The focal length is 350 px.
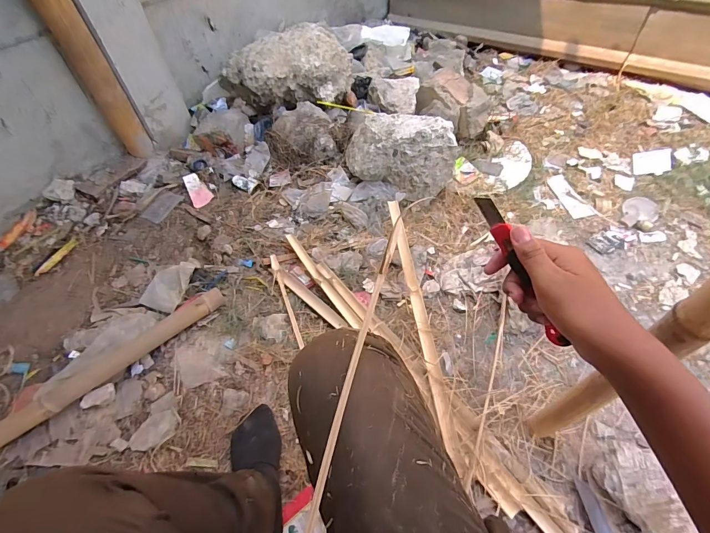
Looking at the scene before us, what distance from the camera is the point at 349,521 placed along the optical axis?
0.320m

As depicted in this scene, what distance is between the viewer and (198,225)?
3.602 feet

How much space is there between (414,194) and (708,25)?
44.45 inches

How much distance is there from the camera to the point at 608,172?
1181 millimetres

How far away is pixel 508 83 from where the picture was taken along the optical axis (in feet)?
4.880

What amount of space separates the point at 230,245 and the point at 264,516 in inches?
27.07

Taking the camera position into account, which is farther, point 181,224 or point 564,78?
point 564,78

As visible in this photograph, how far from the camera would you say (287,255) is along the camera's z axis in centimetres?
102.0

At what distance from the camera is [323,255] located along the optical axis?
100.8 centimetres

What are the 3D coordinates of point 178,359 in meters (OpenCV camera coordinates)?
(-0.419, 0.221, 0.840)

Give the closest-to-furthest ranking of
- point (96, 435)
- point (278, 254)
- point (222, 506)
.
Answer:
point (222, 506), point (96, 435), point (278, 254)

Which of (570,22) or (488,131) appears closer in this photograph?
(488,131)

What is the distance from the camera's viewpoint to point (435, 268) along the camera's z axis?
99.6cm

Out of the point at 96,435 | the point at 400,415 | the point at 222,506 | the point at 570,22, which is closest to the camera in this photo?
the point at 400,415

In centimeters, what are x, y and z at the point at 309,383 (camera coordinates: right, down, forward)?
(-4.7, 12.2, 36.7)

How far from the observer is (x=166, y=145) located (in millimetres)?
1308

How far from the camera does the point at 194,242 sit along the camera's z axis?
3.539 feet

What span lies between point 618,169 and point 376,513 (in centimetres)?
135.0

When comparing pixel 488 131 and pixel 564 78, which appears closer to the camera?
pixel 488 131

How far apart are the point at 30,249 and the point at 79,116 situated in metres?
0.443

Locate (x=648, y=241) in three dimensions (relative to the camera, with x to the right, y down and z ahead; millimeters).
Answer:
(843, -71, 1014)

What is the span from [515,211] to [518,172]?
6.85 inches

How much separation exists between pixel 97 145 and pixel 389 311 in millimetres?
1140
